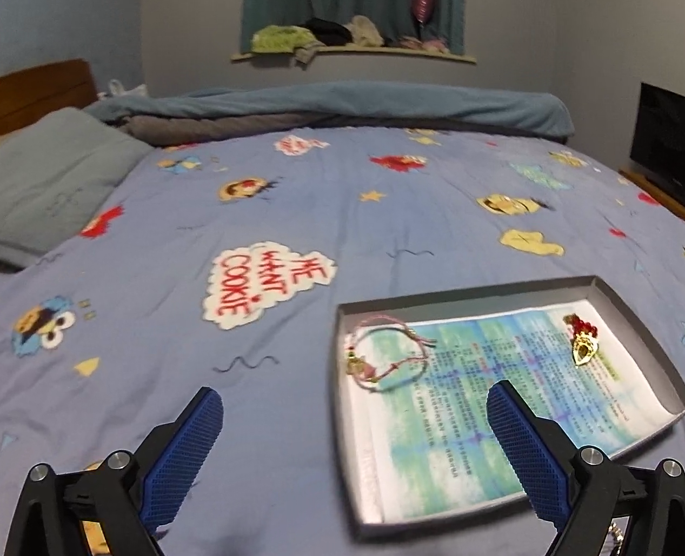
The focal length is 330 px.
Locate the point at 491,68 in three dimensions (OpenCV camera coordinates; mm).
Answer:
(1021, -1498, 1837)

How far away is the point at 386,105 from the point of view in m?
1.005

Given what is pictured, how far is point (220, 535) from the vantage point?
0.505 ft

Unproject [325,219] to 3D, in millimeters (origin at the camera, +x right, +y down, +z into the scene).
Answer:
(-25, -88, 492)

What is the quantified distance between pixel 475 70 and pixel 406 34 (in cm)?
72.4

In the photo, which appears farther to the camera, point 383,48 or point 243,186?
point 383,48

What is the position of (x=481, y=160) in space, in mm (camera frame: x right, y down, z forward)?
(343, -298, 741)

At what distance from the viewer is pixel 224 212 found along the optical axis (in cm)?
52.8

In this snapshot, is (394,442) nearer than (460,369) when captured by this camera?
Yes

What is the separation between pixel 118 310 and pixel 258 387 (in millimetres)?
216

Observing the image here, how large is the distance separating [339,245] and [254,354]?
19.6cm

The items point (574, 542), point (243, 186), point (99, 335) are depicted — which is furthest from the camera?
point (243, 186)

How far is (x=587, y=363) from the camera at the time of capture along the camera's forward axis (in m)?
0.242

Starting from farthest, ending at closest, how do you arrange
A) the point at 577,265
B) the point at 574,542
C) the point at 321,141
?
the point at 321,141 → the point at 577,265 → the point at 574,542

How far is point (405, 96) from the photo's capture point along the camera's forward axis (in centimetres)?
100.8

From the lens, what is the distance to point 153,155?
2.822 ft

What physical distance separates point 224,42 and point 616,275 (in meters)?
2.310

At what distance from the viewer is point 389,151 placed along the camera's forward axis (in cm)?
78.9

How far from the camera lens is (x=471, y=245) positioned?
416 mm

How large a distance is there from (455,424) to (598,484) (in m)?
0.183

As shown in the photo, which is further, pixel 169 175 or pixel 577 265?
pixel 169 175

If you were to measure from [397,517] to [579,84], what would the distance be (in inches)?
99.63

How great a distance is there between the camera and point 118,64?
1311mm
